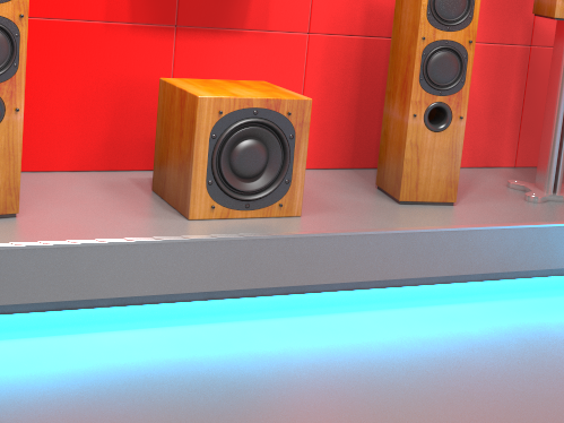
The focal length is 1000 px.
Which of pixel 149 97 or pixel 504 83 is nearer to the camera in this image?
pixel 149 97

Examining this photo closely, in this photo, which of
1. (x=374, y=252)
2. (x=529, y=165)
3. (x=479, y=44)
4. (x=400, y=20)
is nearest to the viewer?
(x=374, y=252)

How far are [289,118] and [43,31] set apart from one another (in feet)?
2.86

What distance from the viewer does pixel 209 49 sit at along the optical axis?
3411mm

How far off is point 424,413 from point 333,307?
2.28 feet

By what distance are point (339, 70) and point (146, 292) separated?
133cm

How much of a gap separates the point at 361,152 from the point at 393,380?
4.55 ft

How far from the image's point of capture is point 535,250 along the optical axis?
3.22 meters

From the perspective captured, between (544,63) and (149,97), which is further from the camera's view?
(544,63)

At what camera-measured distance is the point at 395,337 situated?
2.83 m

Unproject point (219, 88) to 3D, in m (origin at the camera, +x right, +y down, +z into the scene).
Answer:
(-0.18, -0.36, 2.96)

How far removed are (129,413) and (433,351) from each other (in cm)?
91

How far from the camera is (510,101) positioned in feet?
13.1

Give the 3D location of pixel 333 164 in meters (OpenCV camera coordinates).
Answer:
(0.19, -0.18, 3.74)

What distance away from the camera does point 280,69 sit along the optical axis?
140 inches

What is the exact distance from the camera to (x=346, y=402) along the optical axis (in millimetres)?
2401

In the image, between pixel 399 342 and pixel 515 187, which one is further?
pixel 515 187

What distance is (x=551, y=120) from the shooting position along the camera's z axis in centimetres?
354

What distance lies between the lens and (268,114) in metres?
2.89

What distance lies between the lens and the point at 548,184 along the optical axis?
3557mm

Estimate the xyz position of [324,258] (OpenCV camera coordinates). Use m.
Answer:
(0.12, 0.13, 2.89)

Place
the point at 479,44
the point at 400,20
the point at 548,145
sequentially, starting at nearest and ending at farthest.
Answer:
the point at 400,20 < the point at 548,145 < the point at 479,44

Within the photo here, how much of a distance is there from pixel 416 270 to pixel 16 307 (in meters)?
1.16
